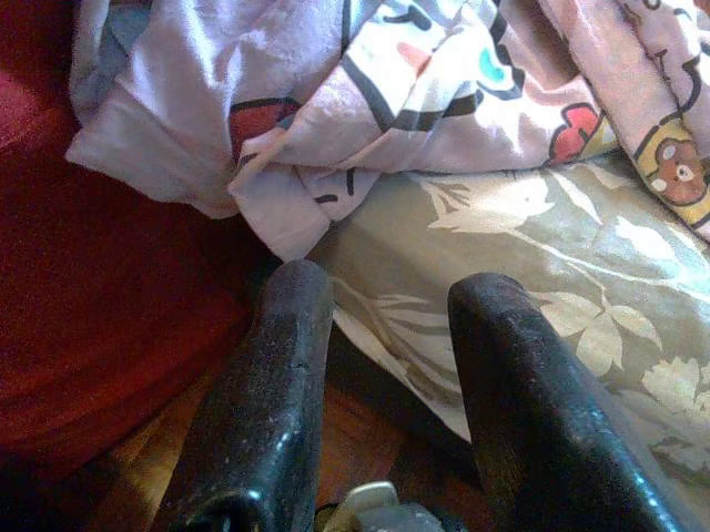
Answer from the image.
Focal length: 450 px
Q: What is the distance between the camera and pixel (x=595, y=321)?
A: 29.6 centimeters
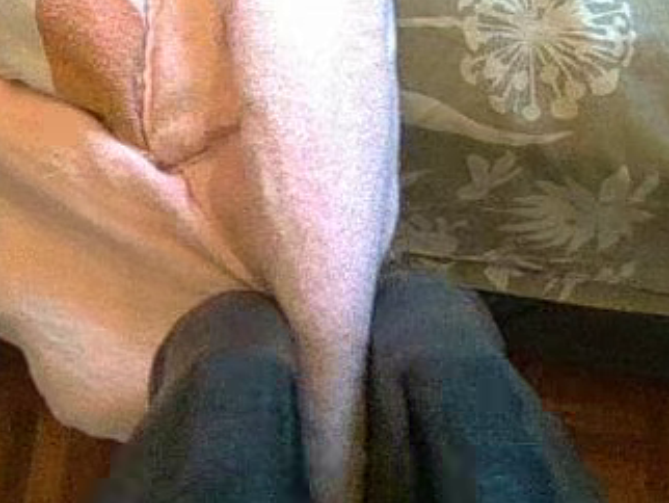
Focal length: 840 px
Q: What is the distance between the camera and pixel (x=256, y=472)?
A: 6.0 centimeters
